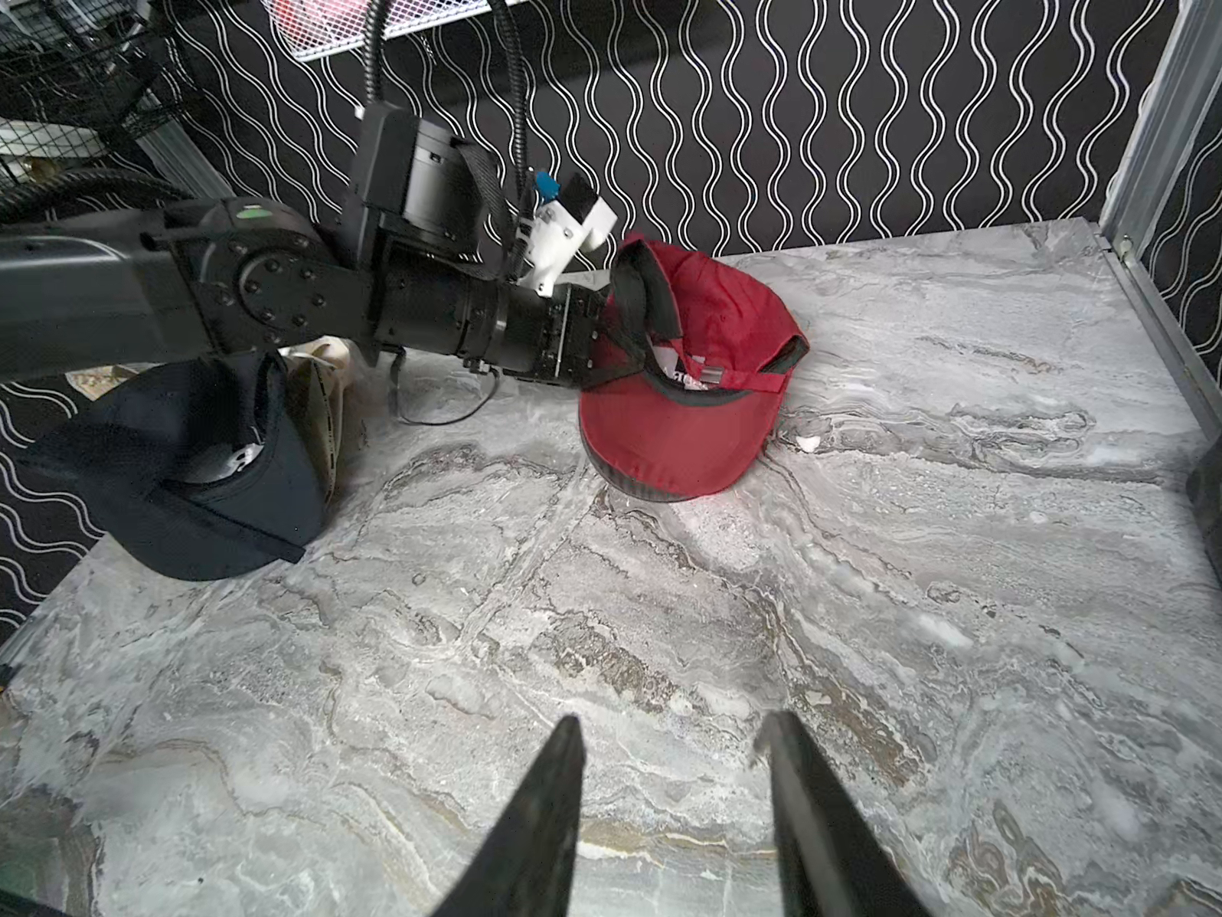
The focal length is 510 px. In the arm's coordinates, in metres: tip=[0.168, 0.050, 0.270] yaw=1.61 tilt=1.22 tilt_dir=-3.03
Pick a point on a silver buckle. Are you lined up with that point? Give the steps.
Silver buckle: pixel (712, 377)
Where the gripper would land if lowered straight down: (781, 888)
Offset right in the image ≈ -0.018 m
Offset up in the image ≈ 0.351 m
Image right, in the arm's axes = (cos(yaw), sin(yaw)) = (cos(1.61), sin(1.61)) = (-0.039, 0.999)
Image up, in the arm's axes = (-sin(yaw), cos(yaw)) = (-0.999, -0.039)
Move = offset right * image right + offset up * image up = -0.018 * (-0.039, 0.999) + 0.351 * (-0.999, -0.039) = (-0.350, -0.032) m
Target = tip + move = (0.168, 0.050) + (-0.350, -0.032) = (-0.182, 0.018) m
Length of the move = sqrt((-0.350)^2 + (-0.032)^2) = 0.351 m
Lined up (within 0.02 m)? 0.351 >= 0.02, so no
